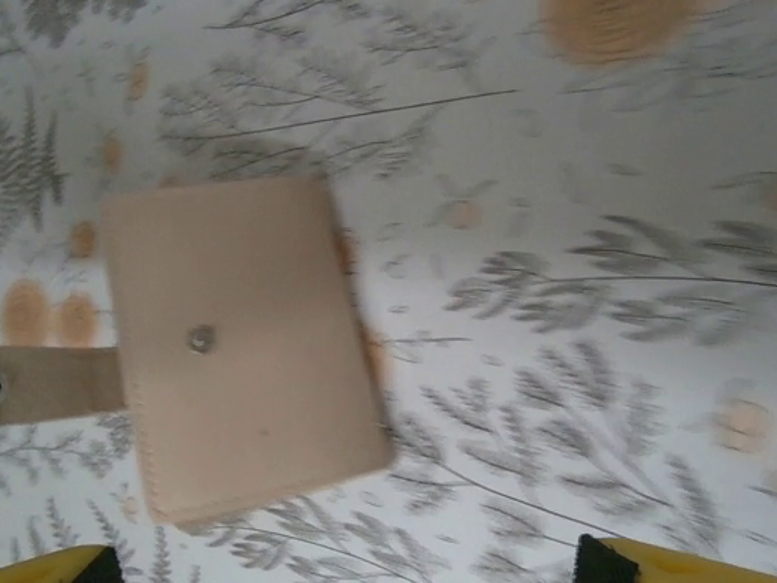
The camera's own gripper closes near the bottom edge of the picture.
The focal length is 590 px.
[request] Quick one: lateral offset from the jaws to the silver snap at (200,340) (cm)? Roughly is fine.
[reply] Left 4 centimeters.
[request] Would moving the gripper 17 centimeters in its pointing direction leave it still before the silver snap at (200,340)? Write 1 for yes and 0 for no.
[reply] 0
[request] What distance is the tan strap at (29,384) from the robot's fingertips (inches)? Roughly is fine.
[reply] 4 inches.
